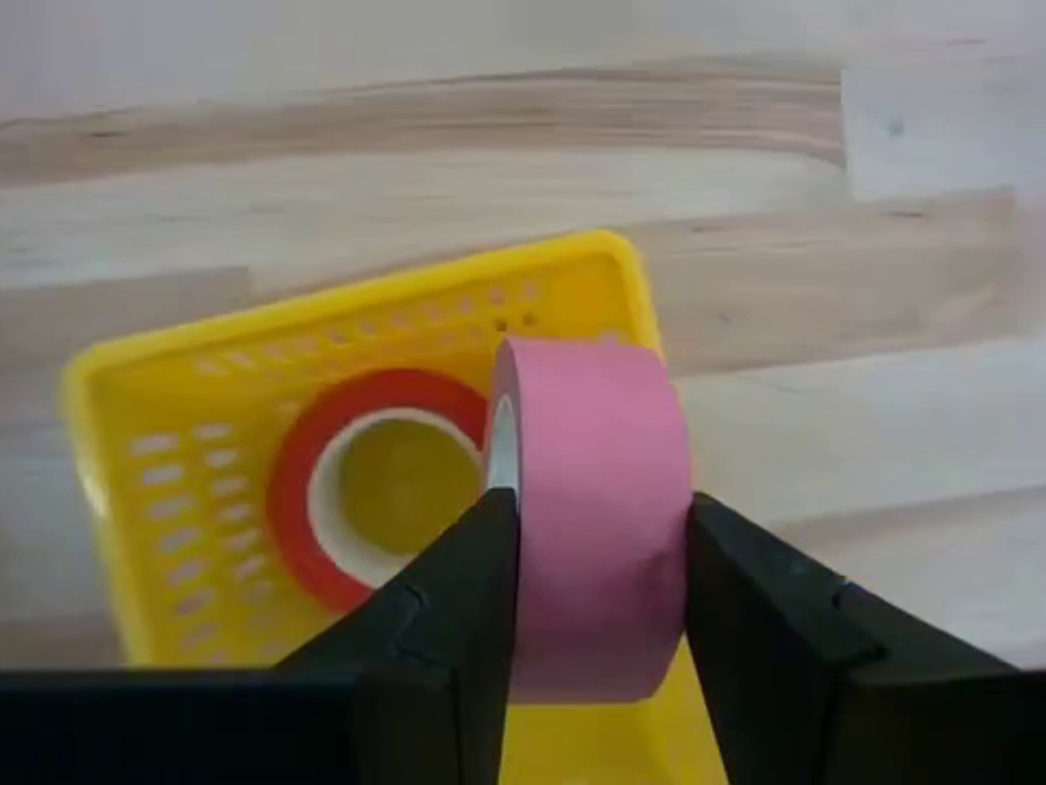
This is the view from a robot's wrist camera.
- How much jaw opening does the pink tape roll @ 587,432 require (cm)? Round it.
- ~2 centimeters
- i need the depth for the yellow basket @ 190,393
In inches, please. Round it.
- ~6 inches
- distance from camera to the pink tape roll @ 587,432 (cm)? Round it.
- ~10 centimeters
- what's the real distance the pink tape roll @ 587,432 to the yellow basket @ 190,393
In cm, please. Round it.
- ~10 centimeters
